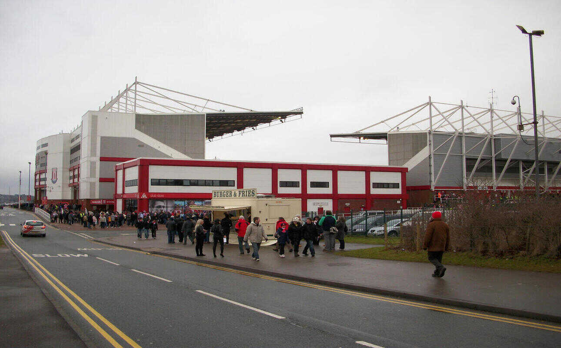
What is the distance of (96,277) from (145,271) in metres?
1.78

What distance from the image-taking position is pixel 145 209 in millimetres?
50938

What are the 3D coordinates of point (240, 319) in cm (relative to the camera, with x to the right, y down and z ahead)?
(-72, 259, 766)

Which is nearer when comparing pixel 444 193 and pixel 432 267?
pixel 432 267

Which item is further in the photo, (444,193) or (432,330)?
(444,193)

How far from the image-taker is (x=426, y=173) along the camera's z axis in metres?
67.4

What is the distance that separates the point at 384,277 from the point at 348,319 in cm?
410

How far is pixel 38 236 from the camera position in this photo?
31469 mm

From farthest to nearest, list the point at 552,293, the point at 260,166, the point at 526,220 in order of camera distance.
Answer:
1. the point at 260,166
2. the point at 526,220
3. the point at 552,293

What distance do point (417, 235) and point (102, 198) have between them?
2515 inches

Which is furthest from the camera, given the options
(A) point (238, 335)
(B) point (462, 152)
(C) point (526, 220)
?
(B) point (462, 152)

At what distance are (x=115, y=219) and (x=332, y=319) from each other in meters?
40.2

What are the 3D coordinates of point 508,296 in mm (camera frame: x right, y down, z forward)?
(4582, 2450, 8617)

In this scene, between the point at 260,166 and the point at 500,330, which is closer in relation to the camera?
the point at 500,330

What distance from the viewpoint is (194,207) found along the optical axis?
25703mm

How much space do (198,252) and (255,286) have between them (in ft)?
24.7

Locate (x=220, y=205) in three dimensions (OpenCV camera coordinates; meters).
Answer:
(-3.61, 1.87, 25.73)

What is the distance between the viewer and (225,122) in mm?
76500

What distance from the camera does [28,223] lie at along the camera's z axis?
3183 centimetres

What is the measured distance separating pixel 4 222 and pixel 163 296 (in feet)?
161

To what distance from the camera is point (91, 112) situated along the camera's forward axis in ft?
226

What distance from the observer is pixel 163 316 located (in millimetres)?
7852

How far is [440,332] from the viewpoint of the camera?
6.76m
